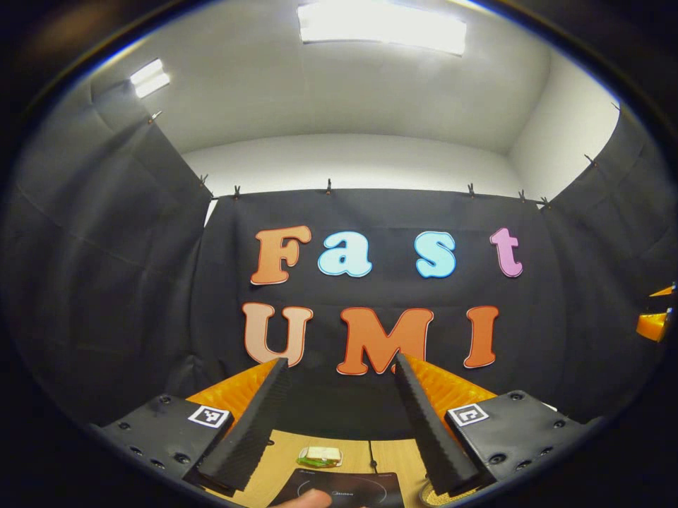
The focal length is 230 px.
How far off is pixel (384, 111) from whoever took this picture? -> 2.03 m
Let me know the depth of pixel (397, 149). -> 2.20 m
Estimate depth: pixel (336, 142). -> 2.32 m
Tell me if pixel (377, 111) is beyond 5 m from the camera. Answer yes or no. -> no
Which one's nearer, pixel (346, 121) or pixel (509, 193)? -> pixel (509, 193)
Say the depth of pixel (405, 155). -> 2.15 m
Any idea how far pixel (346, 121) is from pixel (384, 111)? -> 0.48 m
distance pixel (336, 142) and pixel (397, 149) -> 0.71 m
